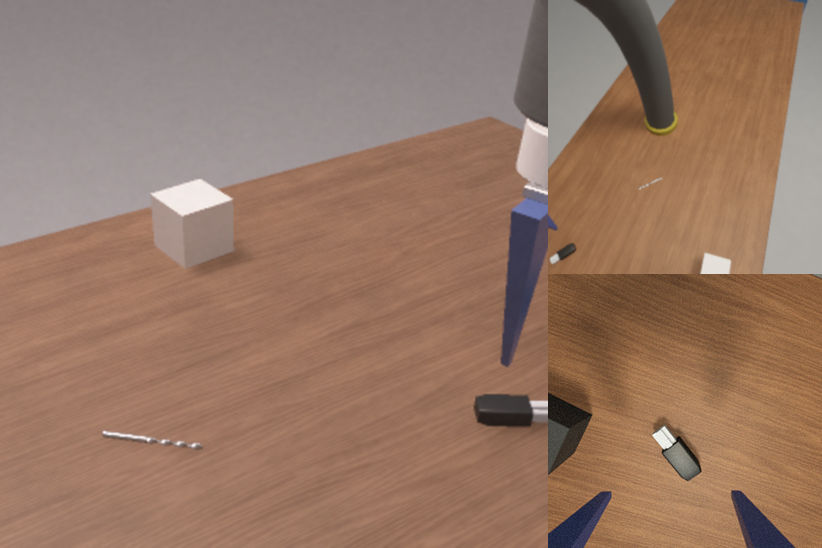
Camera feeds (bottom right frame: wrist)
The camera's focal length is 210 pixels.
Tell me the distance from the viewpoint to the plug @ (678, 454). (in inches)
6.4 inches

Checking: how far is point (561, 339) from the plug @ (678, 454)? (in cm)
11.9 centimetres

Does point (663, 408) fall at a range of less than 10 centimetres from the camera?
nope

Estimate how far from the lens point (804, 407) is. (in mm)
170 millimetres

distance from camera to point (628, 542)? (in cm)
19.4 centimetres

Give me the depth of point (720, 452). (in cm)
17.7 centimetres

